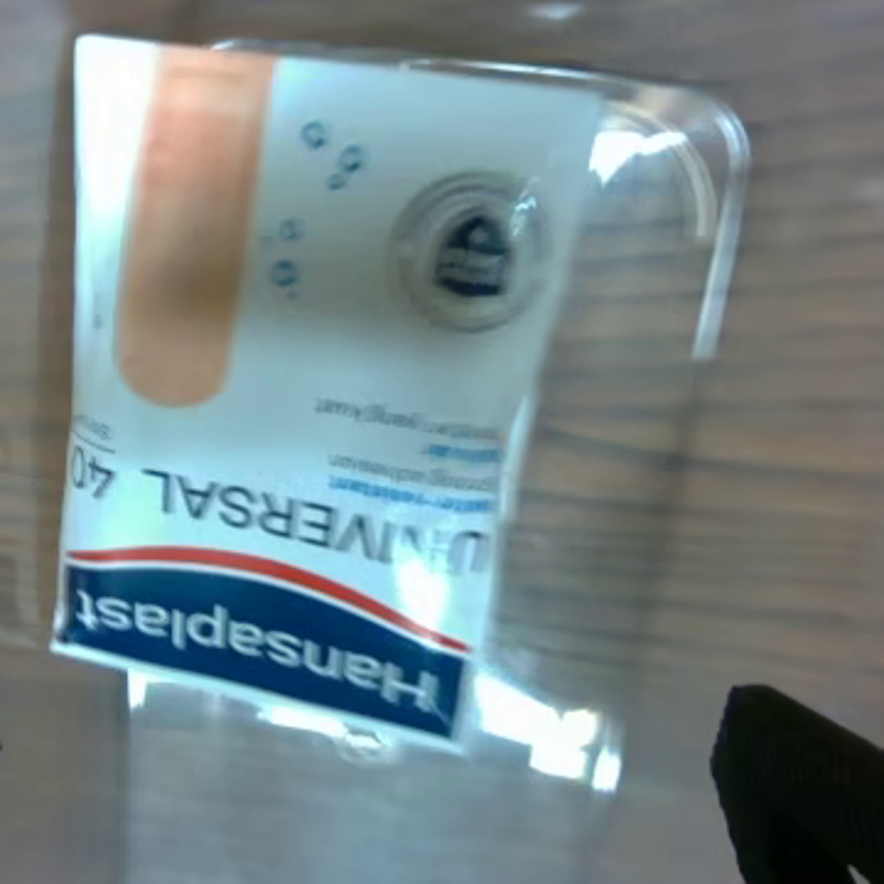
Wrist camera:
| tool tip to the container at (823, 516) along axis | 70 mm. |
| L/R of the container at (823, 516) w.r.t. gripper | Right. |
